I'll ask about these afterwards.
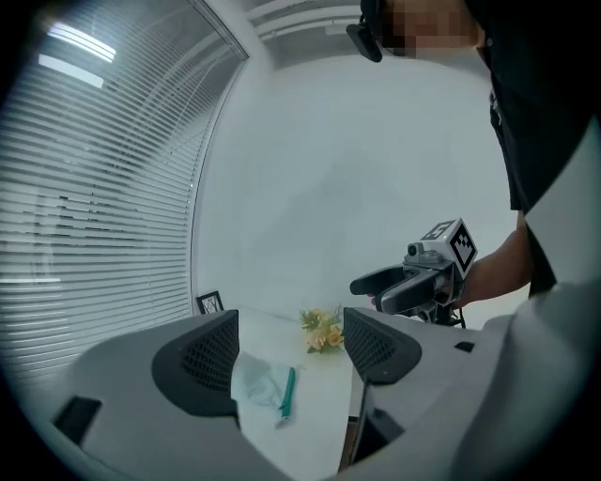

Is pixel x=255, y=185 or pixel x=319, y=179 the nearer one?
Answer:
Pixel x=319, y=179.
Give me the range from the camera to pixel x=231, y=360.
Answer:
63 mm.
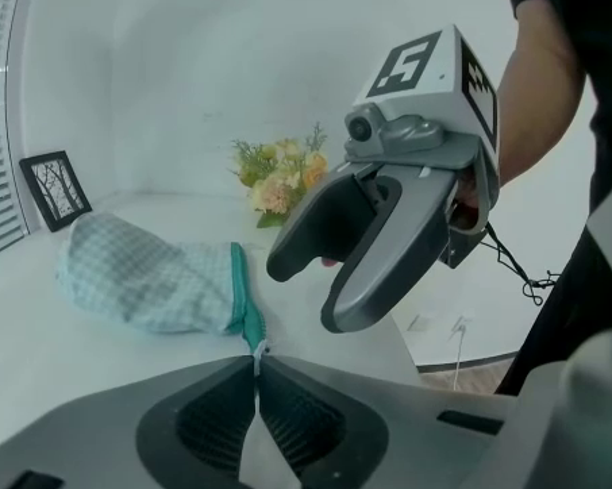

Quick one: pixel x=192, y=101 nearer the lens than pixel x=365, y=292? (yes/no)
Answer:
No.
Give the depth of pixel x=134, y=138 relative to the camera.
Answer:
397 mm.
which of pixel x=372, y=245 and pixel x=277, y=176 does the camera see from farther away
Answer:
Pixel x=277, y=176.
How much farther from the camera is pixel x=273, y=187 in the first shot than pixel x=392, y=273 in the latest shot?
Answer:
624 mm.
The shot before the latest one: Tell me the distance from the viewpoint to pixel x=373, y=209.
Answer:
557 mm.
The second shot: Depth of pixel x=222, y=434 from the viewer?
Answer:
62 mm.
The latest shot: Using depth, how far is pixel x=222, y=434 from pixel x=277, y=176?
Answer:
319 mm.
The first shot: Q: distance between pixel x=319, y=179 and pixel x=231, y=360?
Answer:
684 mm.
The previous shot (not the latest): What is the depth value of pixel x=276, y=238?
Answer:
690 mm.
